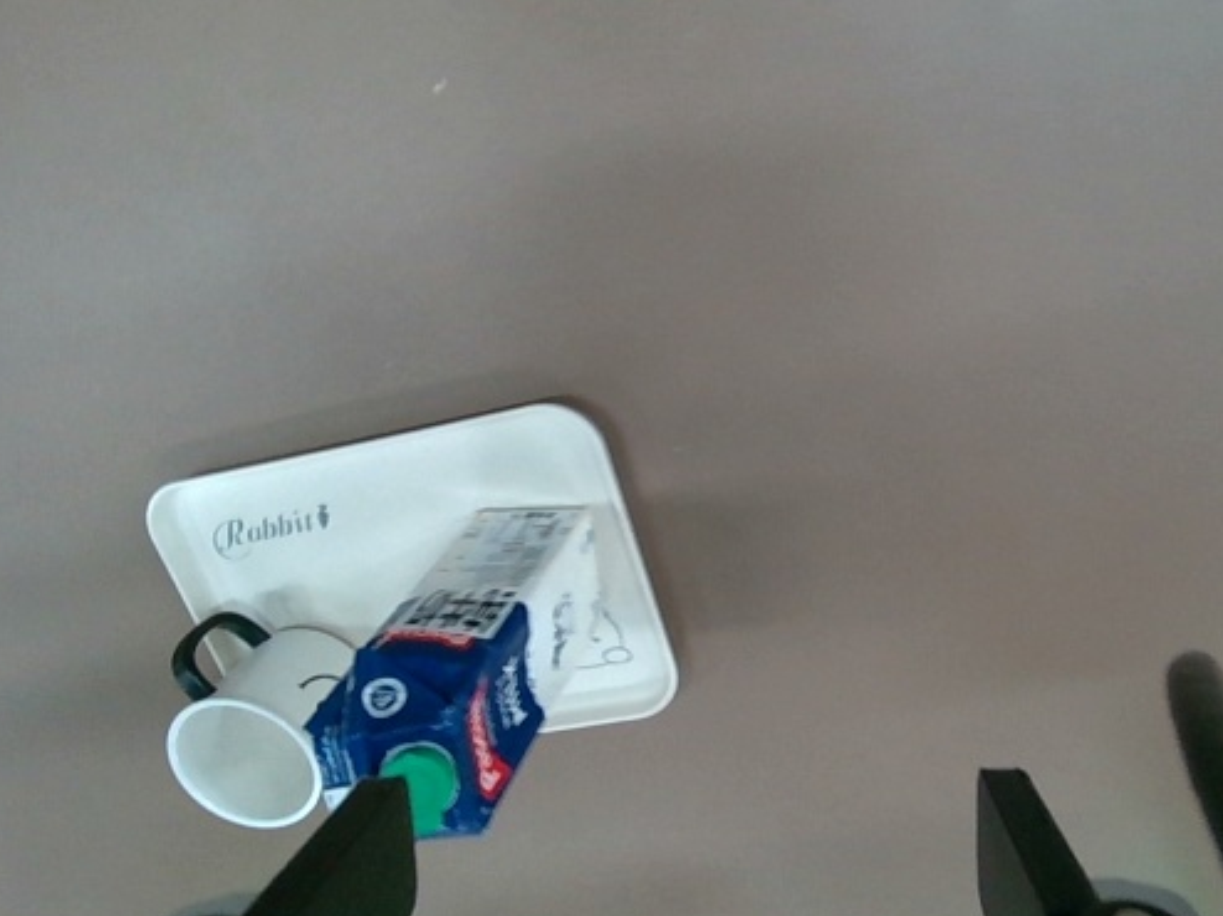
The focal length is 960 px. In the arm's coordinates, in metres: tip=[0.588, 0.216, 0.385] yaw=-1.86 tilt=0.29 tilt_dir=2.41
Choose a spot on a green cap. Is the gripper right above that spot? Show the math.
Green cap: at (436, 761)
Going straight down, the gripper lands at: (820, 287)
Error right in the image ≈ -0.151 m
Error up in the image ≈ -0.163 m
Image right, in the arm's axes = (cos(yaw), sin(yaw)) = (cos(-1.86), sin(-1.86)) = (-0.285, -0.958)
Image up, in the arm's axes = (-sin(yaw), cos(yaw)) = (0.958, -0.285)
Move = error right · image right + error up · image up = -0.151 · (-0.285, -0.958) + (-0.163) · (0.958, -0.285) = (-0.113, 0.191) m
Goal = tip + move = (0.588, 0.216) + (-0.113, 0.191) = (0.475, 0.407) m
Distance to move = √((-0.113)² + 0.191²) = 0.222 m
Lined up (within 0.02 m)? 0.222 ≥ 0.02, so no
